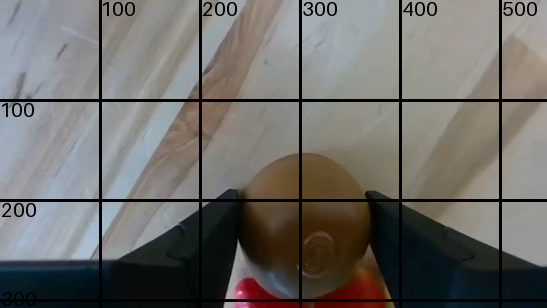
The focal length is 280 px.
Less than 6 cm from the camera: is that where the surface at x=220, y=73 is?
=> No.
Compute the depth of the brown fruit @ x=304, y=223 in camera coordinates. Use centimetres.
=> It's about 8.4 cm away.
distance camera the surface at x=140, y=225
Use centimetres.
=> It's roughly 10.5 cm from the lens.
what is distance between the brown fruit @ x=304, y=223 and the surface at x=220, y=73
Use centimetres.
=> I'd say 6.1 cm.
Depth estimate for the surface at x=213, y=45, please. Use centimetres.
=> Roughly 9.9 cm.
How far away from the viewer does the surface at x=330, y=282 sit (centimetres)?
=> About 8.8 cm from the camera.
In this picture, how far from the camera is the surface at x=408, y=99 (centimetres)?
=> Somewhere near 11.1 cm.
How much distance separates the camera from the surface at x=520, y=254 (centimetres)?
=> Depth: 12.8 cm.
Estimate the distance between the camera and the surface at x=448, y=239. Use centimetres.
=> Its depth is about 6.6 cm.
